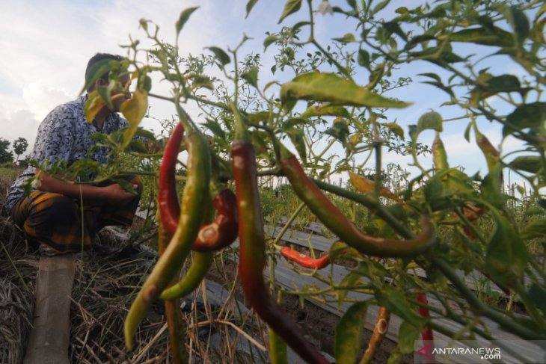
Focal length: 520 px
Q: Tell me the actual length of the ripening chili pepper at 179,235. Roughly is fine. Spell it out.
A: Five inches.
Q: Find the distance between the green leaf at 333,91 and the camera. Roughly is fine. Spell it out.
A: Eleven inches.
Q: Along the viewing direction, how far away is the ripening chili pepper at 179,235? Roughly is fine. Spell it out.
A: Eleven inches.
